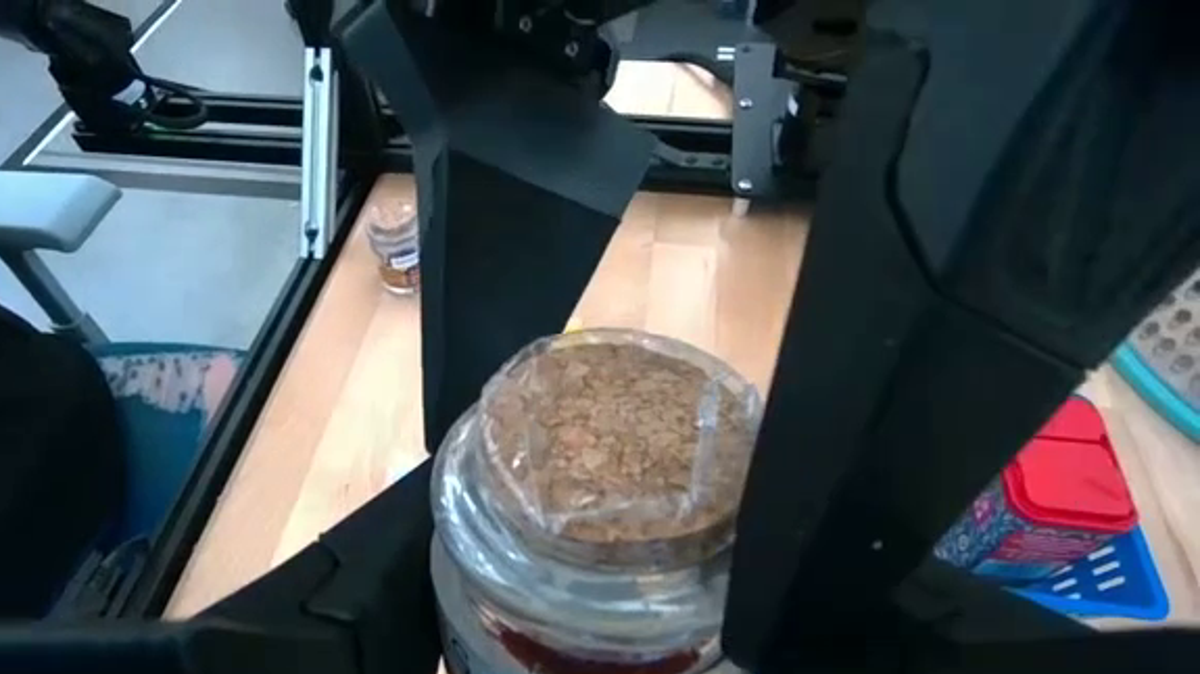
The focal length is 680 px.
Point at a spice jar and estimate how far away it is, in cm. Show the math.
Location: (391, 218)
Endpoints: (392, 201), (392, 291)
Span in pixels = 291 - 201 = 90 px
Actual span: about 6.3 cm
Depth = focal length * actual span / span in pixels = 680 * 6.3 / 90 = 47.6 cm
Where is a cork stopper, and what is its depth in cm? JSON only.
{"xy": [618, 410], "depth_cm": 8.2}
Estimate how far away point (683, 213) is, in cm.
52.3
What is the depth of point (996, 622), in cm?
5.9
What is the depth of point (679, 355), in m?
0.089
